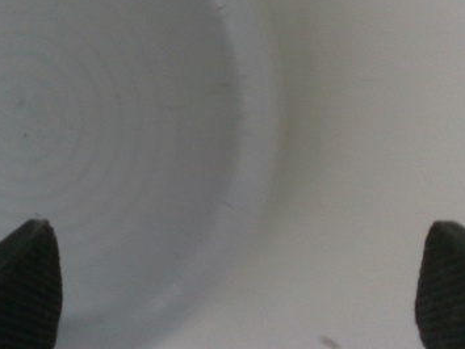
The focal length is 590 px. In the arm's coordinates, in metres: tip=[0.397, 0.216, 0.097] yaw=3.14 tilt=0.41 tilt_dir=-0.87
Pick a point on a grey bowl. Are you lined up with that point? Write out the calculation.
Grey bowl: at (21, 101)
Where the gripper would land: (295, 192)
Offset right in the image ≈ -0.102 m
Offset up in the image ≈ 0.030 m
Image right, in the arm's axes = (cos(yaw), sin(yaw)) = (cos(3.14), sin(3.14)) = (-1.000, 0.002)
Image up, in the arm's axes = (-sin(yaw), cos(yaw)) = (-0.002, -1.000)
Move = offset right × image right + offset up × image up = -0.102 × (-1.000, 0.002) + 0.030 × (-0.002, -1.000) = (0.102, -0.030) m
New position = tip + move = (0.397, 0.216) + (0.102, -0.030) = (0.499, 0.186) m
Distance to move = √(0.102² + (-0.030)²) = 0.106 m
Lined up (within 0.02 m)? 0.106 ≥ 0.02, so no
